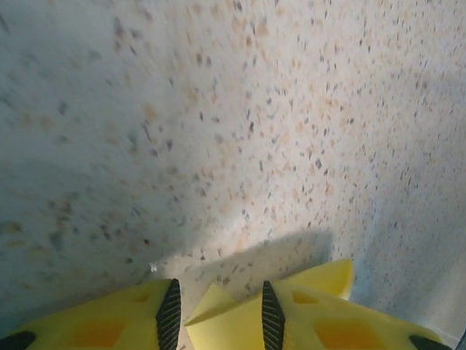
Lining up the fingers on the yellow paper seen at x=225, y=340 means moving them 0.002 m to the right and 0.030 m down.
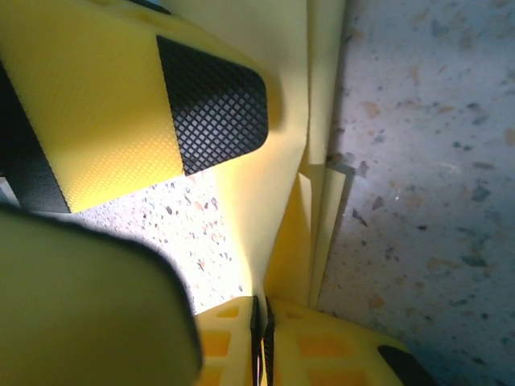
Lining up the fingers on the sheet seen at x=286, y=161 means moving them 0.005 m to the right and 0.048 m up.
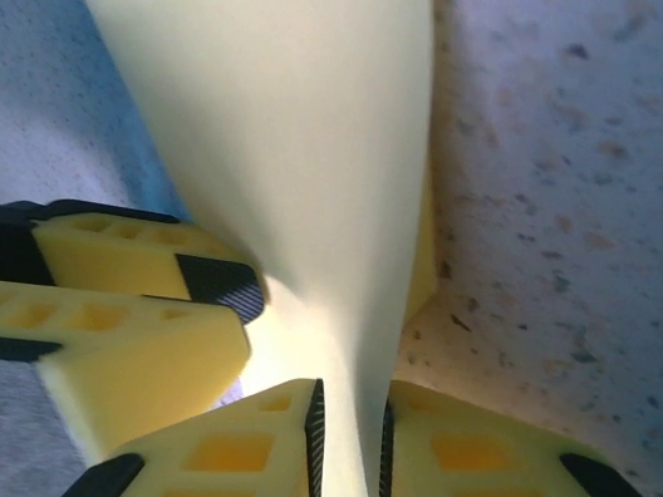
Lining up the fingers on the sheet seen at x=275, y=78 means moving them 0.014 m to the left and 0.055 m up.
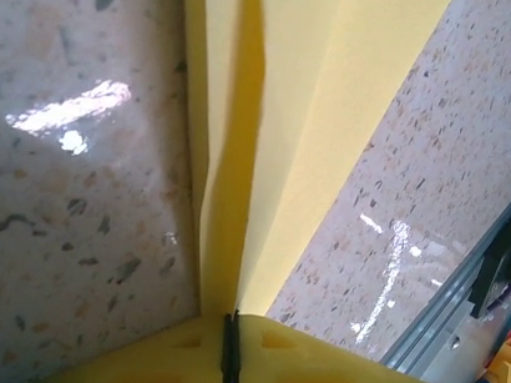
Lining up the fingers on the paper seen at x=324, y=50 means moving them 0.015 m to the right and 0.052 m up.
